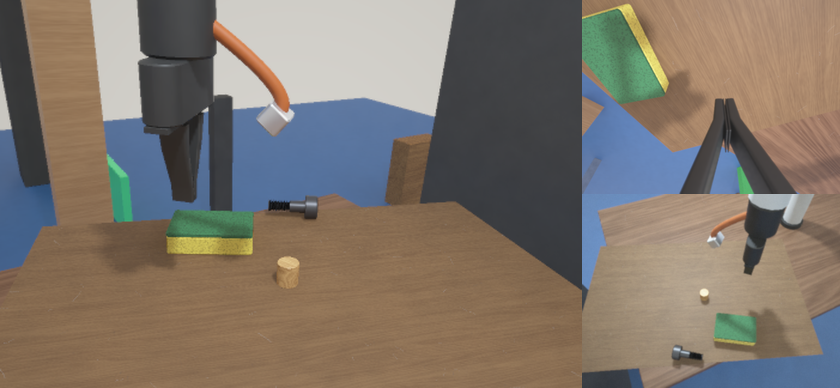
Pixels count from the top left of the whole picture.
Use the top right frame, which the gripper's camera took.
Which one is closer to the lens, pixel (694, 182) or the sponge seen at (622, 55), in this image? pixel (694, 182)
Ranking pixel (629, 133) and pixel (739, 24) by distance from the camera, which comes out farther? pixel (629, 133)
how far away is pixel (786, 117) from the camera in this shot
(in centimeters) 30.0 centimeters
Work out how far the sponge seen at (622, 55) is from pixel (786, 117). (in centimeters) 28.7 centimeters
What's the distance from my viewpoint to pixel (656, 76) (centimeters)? 21.4 centimeters
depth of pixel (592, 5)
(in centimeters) 18.2 centimeters
